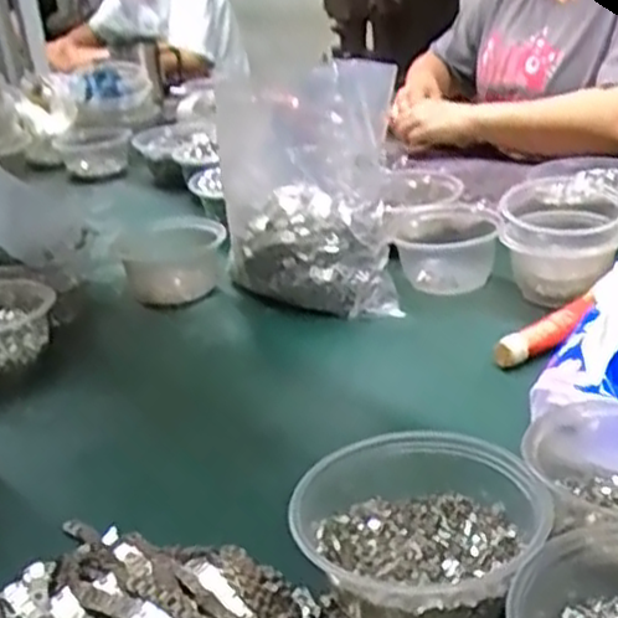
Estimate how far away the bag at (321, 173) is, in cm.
84.5
